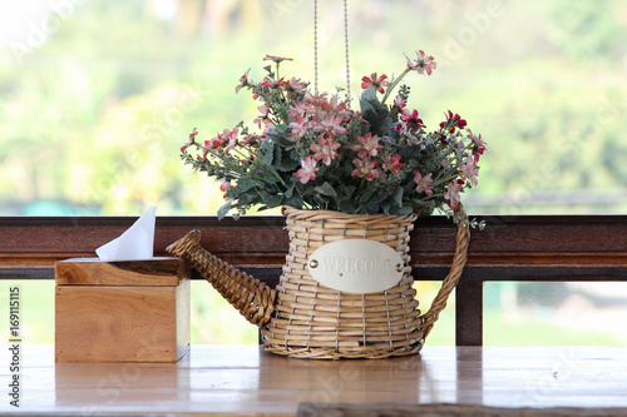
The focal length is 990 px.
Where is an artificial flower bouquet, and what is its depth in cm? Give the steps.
Location: (339, 150)
Endpoints: (181, 148), (482, 153)
Size in the image = √((482 − 181)² + (153 − 148)²) = 301 px
Physical size ≈ 28.6 cm
Depth = focal length × physical size / size in the image = 990 × 28.6 / 301 = 94.1 cm
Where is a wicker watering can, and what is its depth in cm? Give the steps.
Location: (325, 307)
Endpoints: (167, 249), (448, 294)
Size in the image = √((448 − 167)² + (294 − 249)²) = 285 px
Physical size ≈ 27.4 cm
Depth = focal length × physical size / size in the image = 990 × 27.4 / 285 = 95.2 cm
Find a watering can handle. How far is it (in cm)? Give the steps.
Location: (452, 274)
Endpoints: (425, 337), (467, 214)
Size in the image = √((467 − 425)² + (337 − 214)²) = 130 px
Physical size ≈ 13.0 cm
Depth = focal length × physical size / size in the image = 990 × 13.0 / 130 = 99.0 cm
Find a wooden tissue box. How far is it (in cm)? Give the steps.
Location: (122, 311)
Endpoints: (55, 312), (188, 308)
Size in the image = √((188 − 55)² + (312 − 308)²) = 133 px
Physical size ≈ 12.7 cm
Depth = focal length × physical size / size in the image = 990 × 12.7 / 133 = 94.5 cm
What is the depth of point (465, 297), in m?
1.076
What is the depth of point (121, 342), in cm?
93.9
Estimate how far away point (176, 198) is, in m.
1.270
